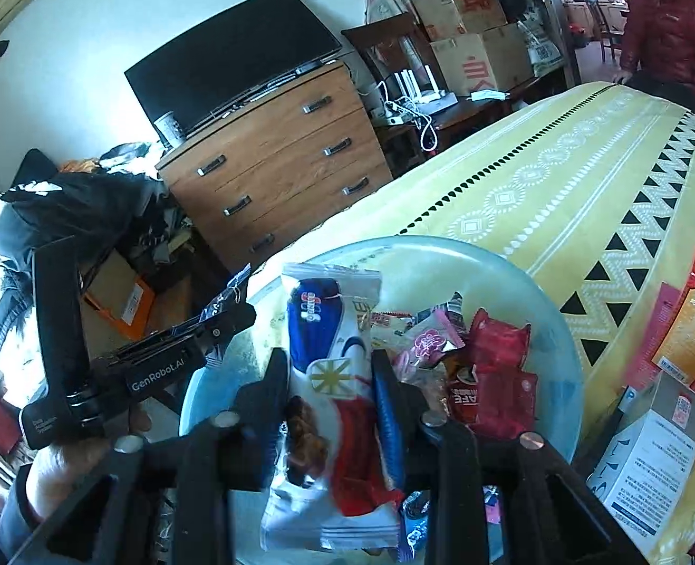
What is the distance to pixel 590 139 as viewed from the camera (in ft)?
1.761

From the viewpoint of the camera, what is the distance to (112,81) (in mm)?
934

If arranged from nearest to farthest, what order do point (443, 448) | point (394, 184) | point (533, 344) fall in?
point (443, 448), point (533, 344), point (394, 184)

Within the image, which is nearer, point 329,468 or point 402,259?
point 329,468

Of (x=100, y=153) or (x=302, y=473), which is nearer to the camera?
(x=302, y=473)

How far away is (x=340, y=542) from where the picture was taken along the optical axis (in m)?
0.076

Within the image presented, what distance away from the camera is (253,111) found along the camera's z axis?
956 mm

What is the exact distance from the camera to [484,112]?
1.233 meters

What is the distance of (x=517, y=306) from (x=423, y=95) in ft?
4.500

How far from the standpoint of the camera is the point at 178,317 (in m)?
0.846

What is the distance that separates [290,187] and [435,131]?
639mm

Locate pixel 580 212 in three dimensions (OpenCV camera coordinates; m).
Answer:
(0.388, -0.112, 0.423)

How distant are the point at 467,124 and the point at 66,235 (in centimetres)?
156.6

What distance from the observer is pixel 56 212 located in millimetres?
645

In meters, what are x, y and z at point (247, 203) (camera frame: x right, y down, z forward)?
(-0.361, -0.285, 1.108)

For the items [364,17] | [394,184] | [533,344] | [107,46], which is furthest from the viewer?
[364,17]

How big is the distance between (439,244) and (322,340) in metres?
0.262

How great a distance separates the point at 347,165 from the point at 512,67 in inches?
40.58

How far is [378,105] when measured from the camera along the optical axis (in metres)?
1.299

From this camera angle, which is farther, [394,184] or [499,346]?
[394,184]

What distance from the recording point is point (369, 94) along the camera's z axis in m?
1.276

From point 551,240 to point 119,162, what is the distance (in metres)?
1.384

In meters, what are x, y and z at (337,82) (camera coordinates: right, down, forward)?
(-0.028, -0.724, 1.012)
